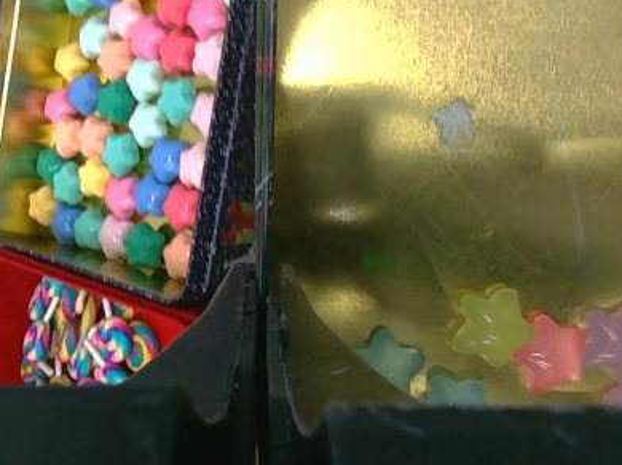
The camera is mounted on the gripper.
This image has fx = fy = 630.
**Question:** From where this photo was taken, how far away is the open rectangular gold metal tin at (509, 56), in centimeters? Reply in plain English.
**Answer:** 18.1 cm from the camera.

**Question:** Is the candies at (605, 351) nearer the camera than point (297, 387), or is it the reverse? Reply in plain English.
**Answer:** It's point (297, 387).

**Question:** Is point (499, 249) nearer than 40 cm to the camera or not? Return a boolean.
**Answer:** true

